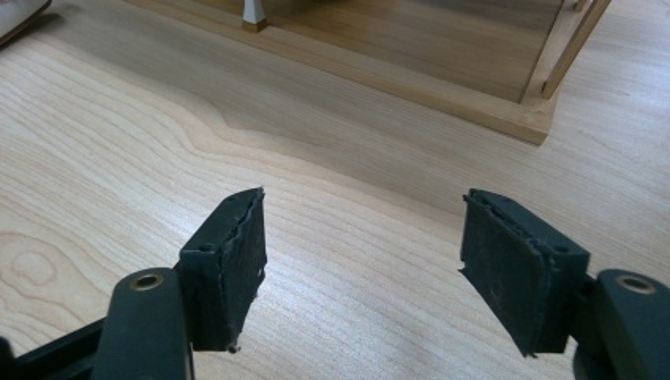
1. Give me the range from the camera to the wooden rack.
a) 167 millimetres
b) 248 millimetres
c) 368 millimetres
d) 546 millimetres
b
